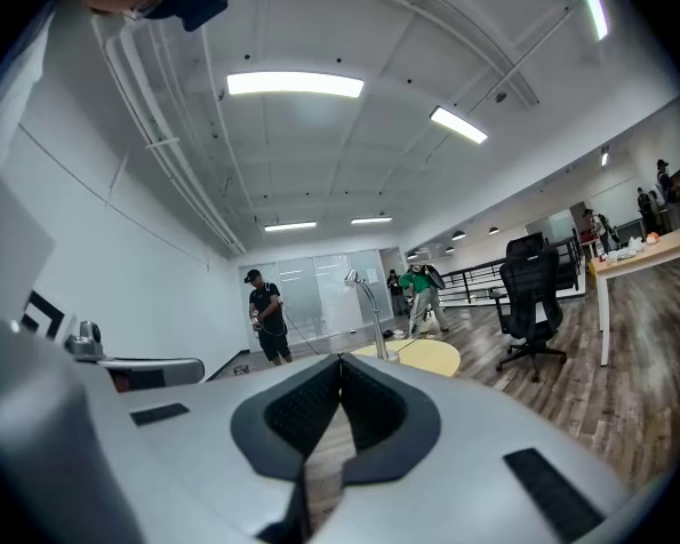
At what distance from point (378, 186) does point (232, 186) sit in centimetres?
371.6

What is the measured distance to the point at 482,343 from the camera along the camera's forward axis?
1.82m

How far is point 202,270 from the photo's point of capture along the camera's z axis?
296.4 cm

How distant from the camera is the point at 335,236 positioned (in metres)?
5.54

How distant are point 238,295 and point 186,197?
3111 mm

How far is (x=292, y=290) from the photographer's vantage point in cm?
485.2

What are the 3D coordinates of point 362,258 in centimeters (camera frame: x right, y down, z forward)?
(74.6, -43.0, 556.4)

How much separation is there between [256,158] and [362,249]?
401.2 centimetres

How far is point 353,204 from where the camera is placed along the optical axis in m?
4.70

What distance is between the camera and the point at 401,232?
5.90m

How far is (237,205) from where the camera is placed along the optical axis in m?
3.84

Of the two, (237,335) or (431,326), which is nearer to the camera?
(431,326)

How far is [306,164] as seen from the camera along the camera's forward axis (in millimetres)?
3232

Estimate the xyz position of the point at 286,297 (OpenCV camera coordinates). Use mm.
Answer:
(-1536, 738, 4771)

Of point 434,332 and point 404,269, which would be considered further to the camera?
point 404,269

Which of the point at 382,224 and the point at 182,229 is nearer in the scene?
the point at 182,229

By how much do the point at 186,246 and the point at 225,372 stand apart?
251.0 centimetres

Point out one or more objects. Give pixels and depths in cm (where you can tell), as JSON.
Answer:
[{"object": "table", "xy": [429, 357], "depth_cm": 67.2}, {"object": "lamp", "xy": [372, 313]}]
